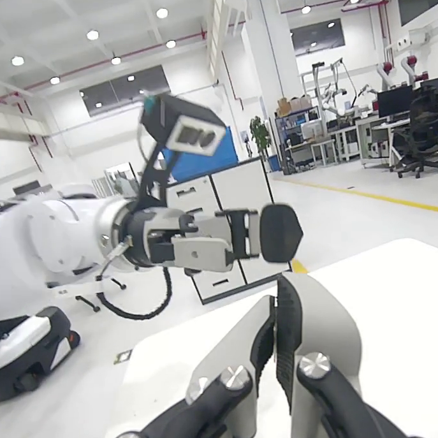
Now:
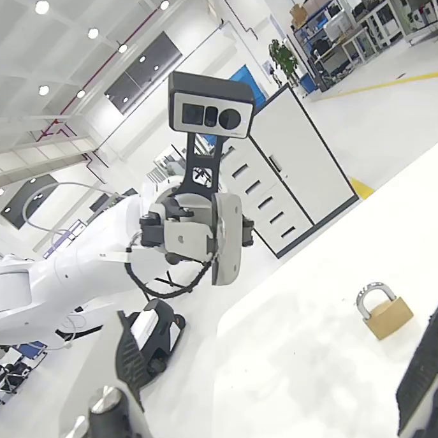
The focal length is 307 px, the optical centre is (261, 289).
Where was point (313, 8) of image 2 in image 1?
[297, 107]
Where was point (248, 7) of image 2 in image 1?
[244, 81]
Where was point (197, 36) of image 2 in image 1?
[191, 83]
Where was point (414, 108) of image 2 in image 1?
[352, 216]
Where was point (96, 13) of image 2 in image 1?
[103, 19]
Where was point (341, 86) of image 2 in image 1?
[301, 176]
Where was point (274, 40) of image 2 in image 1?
[257, 117]
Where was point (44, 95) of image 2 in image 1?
[15, 66]
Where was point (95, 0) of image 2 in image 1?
[106, 9]
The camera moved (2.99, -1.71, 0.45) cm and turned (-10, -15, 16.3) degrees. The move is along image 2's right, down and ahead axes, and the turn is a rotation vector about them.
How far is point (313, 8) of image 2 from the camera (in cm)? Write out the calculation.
Same point in image 1: (297, 107)
Lens distortion: too large to triangulate
Depth ≈ 453.1 cm
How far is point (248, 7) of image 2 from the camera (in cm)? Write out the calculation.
Same point in image 1: (244, 81)
Lens distortion: too large to triangulate
Depth ≈ 491.1 cm
